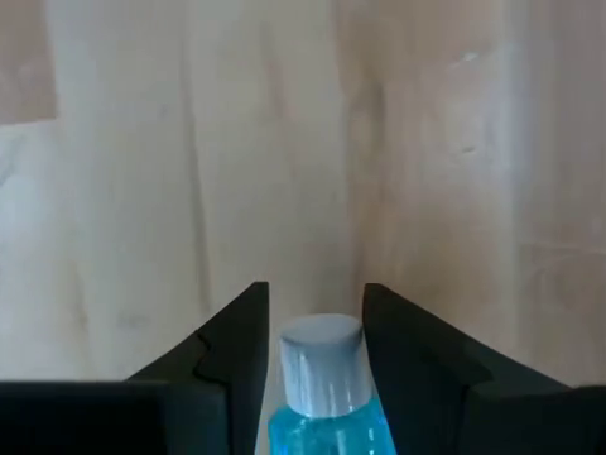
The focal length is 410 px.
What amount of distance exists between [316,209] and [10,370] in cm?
11.8

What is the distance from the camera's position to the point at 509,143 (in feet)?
0.359

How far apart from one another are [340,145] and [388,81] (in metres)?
0.021

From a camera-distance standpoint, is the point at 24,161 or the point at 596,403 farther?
the point at 24,161

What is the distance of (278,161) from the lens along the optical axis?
11.6 cm

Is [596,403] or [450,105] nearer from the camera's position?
[596,403]

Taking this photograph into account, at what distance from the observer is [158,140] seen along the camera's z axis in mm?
119

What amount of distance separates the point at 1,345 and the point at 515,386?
153mm

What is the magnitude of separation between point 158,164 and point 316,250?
5.3cm

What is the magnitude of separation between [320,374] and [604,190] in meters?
0.086

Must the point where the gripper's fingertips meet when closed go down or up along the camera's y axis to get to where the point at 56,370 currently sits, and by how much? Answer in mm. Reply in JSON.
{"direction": "down", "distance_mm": 29}

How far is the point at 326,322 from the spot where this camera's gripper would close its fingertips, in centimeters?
0.8

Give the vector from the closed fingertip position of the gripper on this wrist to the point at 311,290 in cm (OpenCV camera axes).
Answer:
(-0.1, -0.1, 0.9)

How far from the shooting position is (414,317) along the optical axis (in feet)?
0.272

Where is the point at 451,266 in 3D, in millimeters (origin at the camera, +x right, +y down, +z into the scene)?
(40, 11, 114)

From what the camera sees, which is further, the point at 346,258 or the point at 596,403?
the point at 346,258

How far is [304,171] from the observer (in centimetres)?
11.6

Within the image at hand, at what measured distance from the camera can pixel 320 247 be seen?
117 millimetres

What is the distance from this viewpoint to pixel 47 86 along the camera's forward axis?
0.397ft

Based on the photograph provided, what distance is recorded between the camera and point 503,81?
4.25 inches

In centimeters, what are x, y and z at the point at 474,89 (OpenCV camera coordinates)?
(4.4, -3.6, 10.9)

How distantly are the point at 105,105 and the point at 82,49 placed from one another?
0.018 m

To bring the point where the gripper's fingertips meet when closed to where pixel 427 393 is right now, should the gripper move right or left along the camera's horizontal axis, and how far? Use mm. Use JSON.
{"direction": "right", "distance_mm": 17}

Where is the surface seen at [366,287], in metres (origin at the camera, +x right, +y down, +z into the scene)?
(0.016, 0.015, 0.103)

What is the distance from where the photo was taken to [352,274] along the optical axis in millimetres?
117
